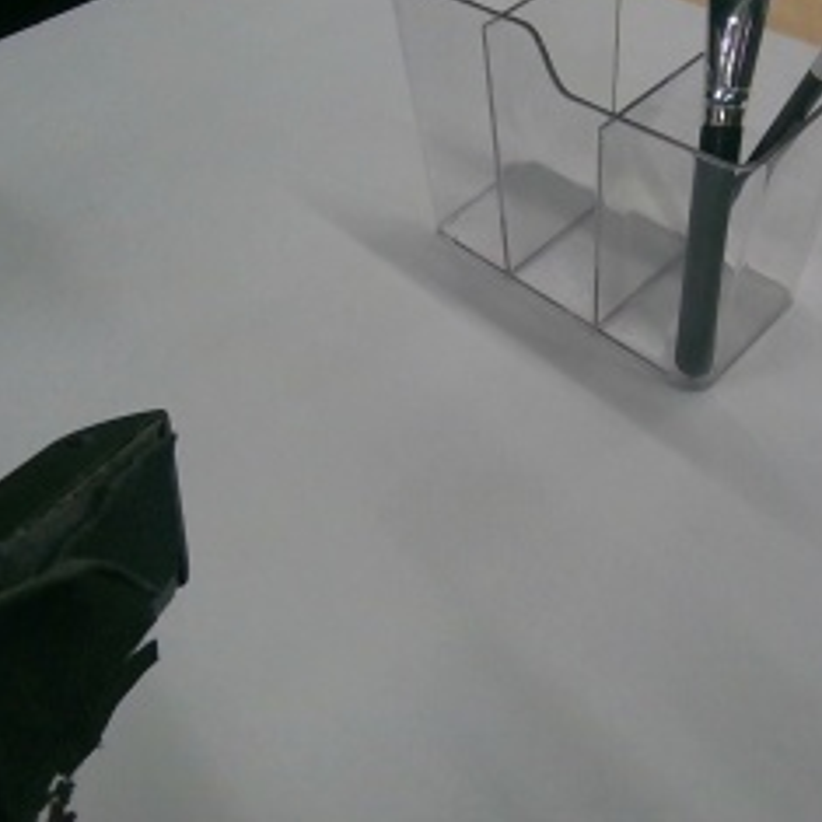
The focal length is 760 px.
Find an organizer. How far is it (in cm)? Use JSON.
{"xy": [610, 148], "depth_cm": 19.7}
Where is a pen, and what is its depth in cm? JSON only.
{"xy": [725, 19], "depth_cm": 20.1}
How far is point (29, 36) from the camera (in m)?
0.433
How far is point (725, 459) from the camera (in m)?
0.227
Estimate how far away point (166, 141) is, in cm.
35.8
